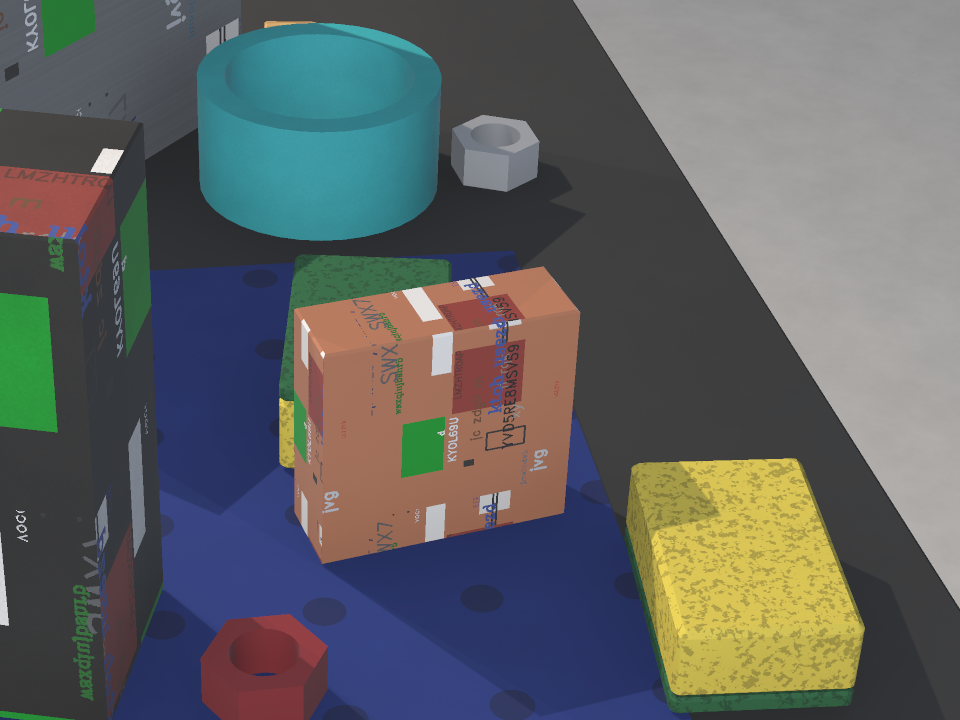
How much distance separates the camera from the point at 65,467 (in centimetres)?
59.0

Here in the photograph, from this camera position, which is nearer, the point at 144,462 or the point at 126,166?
the point at 126,166

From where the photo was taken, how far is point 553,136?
96.1 centimetres

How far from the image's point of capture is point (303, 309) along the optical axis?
68.5 cm

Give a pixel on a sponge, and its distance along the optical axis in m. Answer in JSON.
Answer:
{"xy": [741, 586], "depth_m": 0.660}

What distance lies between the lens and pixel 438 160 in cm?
93.8

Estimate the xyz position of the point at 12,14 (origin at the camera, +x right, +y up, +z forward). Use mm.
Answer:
(-172, 127, 821)

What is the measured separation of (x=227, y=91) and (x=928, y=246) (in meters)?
1.66

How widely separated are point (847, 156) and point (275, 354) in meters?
1.87

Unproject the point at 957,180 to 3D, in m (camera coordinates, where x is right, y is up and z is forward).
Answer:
(0.547, 0.206, 2.556)

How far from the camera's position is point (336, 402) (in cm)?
67.5

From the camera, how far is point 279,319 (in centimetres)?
82.8

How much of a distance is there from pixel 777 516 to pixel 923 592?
0.06 m

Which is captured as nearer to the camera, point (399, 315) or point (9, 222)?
point (9, 222)

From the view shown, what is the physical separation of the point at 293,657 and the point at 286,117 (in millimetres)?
274

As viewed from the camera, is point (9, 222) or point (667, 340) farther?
point (667, 340)

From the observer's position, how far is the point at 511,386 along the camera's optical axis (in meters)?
0.70

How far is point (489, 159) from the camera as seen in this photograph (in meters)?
0.91
